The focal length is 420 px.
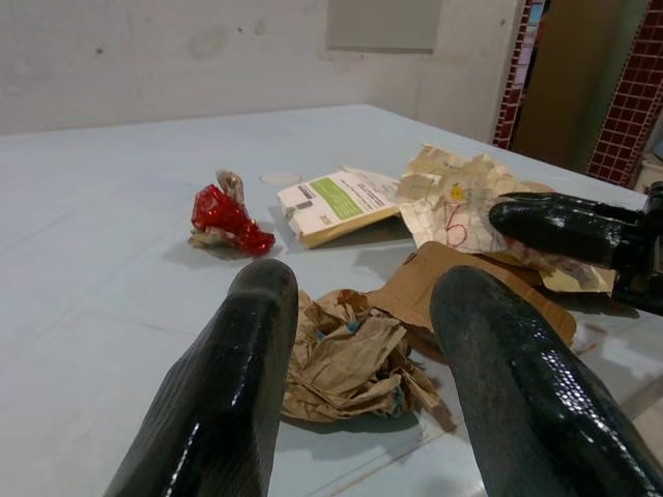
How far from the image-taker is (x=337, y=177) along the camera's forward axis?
413 millimetres

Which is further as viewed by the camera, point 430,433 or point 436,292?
point 430,433

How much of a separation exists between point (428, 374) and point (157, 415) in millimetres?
185

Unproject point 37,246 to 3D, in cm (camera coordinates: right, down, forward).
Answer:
(-24.3, -0.2, 33.8)

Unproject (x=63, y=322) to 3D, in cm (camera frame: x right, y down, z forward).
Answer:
(-16.8, 4.5, 25.7)

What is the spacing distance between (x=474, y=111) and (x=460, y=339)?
1.141 meters

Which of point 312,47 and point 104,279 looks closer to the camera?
point 104,279

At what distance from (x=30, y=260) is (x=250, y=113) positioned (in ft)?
1.999

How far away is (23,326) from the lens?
25.3cm

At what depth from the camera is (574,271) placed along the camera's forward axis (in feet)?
0.895

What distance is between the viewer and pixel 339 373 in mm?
187

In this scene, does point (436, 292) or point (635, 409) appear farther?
point (635, 409)

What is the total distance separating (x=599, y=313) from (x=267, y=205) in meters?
0.294

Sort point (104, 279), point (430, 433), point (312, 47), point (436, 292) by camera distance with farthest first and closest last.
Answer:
point (312, 47)
point (104, 279)
point (430, 433)
point (436, 292)

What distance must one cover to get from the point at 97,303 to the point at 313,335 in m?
0.159

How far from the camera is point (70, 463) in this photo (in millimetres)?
178

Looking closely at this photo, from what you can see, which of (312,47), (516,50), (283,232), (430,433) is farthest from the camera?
(516,50)

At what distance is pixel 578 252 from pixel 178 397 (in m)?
0.225

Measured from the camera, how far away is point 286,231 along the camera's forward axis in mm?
370

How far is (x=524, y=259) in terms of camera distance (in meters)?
0.270

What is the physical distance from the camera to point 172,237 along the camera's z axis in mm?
356

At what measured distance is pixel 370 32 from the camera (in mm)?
881

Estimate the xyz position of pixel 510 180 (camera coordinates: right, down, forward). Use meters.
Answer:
(0.132, -0.052, 0.315)
